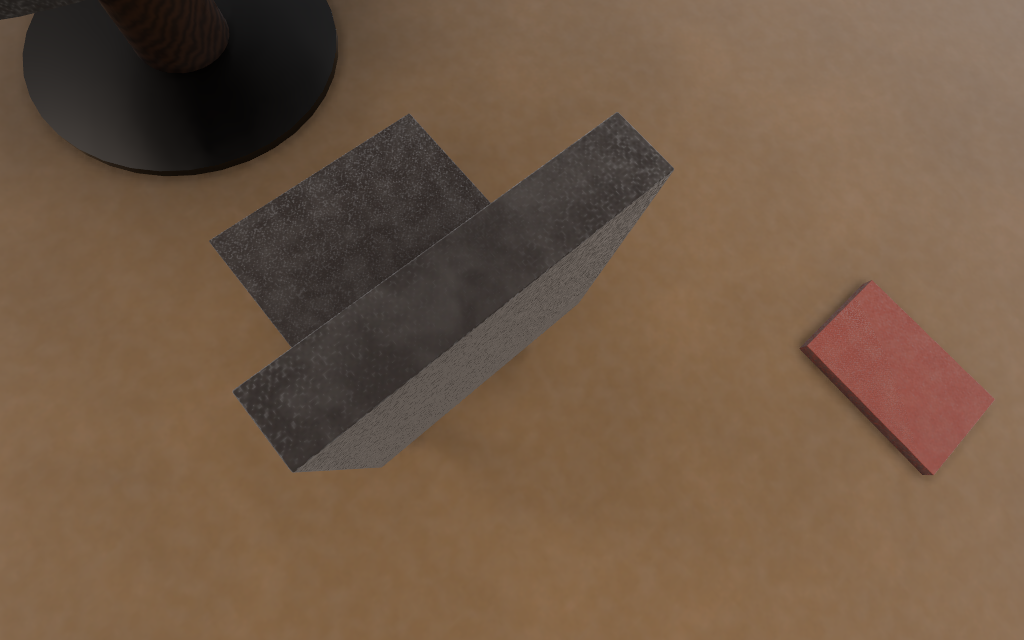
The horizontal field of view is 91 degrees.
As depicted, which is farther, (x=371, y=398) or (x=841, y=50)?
(x=841, y=50)

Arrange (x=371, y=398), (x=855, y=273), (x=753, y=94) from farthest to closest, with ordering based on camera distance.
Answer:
(x=753, y=94), (x=855, y=273), (x=371, y=398)

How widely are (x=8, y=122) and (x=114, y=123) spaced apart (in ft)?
0.95

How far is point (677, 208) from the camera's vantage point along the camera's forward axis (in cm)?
147.7

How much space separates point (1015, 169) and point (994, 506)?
3.534 feet

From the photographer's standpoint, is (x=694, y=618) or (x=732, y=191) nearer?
(x=694, y=618)

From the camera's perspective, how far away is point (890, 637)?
3.975ft

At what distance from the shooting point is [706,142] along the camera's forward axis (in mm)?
1548

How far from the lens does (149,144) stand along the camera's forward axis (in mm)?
1350

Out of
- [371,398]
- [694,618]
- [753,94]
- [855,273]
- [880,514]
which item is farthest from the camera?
[753,94]

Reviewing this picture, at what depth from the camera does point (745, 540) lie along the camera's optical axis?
124.2 cm

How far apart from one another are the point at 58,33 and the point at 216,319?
3.165ft

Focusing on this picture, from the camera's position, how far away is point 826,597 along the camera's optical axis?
122.3 cm

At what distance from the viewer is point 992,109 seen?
168.7 cm

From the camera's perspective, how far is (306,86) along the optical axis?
4.734 feet

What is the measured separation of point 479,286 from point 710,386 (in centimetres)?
108.5

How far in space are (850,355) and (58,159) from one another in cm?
217.7

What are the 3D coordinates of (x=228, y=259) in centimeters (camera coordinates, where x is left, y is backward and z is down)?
(47.2, -84.5, -10.1)

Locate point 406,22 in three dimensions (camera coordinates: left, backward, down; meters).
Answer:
(0.326, -1.568, -0.920)

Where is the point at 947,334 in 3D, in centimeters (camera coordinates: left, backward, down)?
(-124.0, -144.5, 4.1)

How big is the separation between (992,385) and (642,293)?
1.01m

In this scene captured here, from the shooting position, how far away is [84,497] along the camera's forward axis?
3.735 feet

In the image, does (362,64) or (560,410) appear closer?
(560,410)
